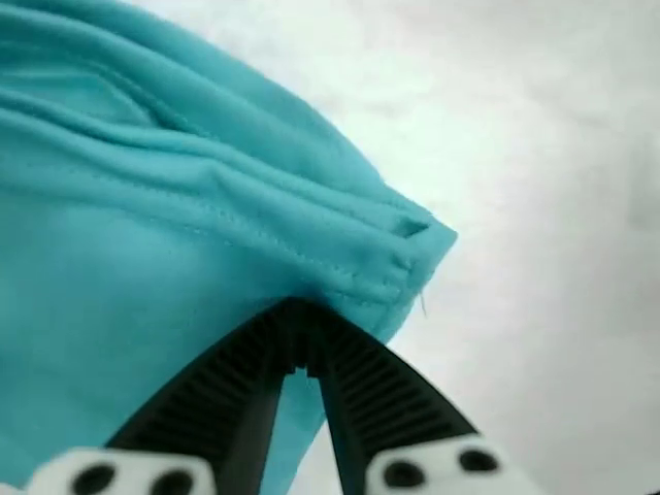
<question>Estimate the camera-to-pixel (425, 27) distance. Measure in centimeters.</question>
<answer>11.9 centimeters</answer>
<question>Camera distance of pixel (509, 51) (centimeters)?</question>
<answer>12.2 centimeters</answer>
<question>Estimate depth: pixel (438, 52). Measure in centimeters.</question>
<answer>12.2 centimeters</answer>
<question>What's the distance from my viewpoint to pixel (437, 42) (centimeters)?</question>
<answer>12.1 centimeters</answer>
